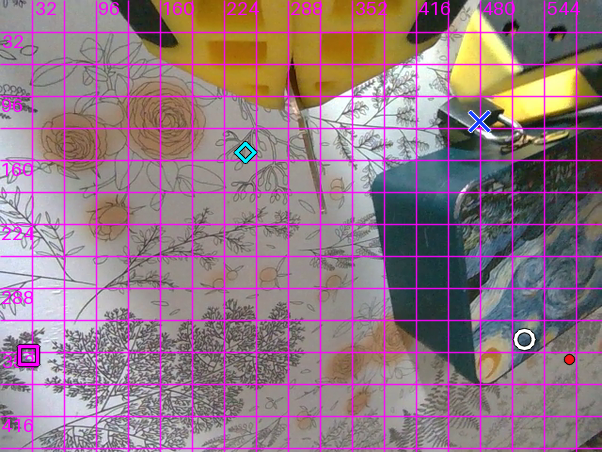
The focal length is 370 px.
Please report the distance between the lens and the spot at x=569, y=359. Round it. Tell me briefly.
Around 0.40 m.

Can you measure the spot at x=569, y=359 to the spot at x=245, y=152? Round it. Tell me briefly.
Close to 0.43 m.

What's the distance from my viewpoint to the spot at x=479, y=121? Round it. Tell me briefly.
The spot at x=479, y=121 sits about 0.22 m away.

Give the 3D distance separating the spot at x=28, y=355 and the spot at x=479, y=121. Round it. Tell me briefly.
It comes to 0.28 m.

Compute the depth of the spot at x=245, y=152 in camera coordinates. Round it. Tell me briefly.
Roughly 0.20 m.

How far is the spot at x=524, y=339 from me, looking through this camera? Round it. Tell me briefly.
Close to 0.22 m.

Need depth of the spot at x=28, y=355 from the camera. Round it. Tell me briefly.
Looks like 0.18 m.

